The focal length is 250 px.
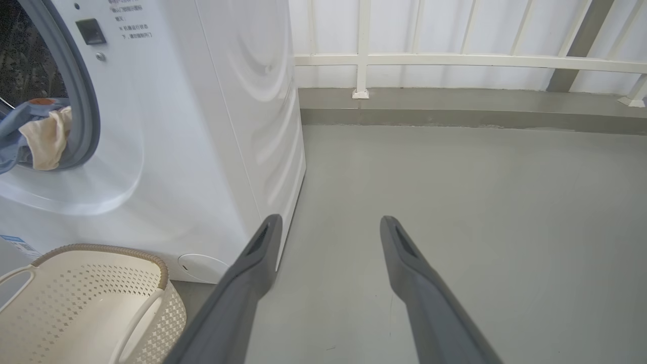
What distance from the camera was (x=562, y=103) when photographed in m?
0.856

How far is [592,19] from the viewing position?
751mm

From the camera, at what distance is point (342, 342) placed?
0.392 meters

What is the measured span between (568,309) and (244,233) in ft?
1.809

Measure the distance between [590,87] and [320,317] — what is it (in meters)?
1.342

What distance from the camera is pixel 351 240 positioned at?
0.542 metres

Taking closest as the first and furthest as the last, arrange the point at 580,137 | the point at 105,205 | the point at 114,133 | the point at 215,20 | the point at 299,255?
1. the point at 215,20
2. the point at 114,133
3. the point at 105,205
4. the point at 299,255
5. the point at 580,137

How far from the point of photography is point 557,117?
2.648 ft

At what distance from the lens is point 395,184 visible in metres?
0.671

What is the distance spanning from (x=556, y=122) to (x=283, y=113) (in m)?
0.944

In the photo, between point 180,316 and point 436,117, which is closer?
point 180,316

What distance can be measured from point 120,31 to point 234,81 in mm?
111

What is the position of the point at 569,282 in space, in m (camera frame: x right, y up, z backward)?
(0.452, -0.188, -0.431)

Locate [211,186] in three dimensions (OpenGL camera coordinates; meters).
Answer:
(-0.134, -0.007, -0.288)

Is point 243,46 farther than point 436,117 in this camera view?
No

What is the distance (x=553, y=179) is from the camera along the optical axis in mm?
644

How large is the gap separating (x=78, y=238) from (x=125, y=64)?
39.0cm

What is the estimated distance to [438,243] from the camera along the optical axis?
0.521m

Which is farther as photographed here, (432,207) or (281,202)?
(432,207)

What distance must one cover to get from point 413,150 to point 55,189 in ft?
2.706

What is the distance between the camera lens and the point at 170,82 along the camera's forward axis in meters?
0.211

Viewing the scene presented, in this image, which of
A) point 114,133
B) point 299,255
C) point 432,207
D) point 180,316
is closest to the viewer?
point 114,133

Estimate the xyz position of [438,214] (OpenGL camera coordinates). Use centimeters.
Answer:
(27.0, -8.0, -57.9)
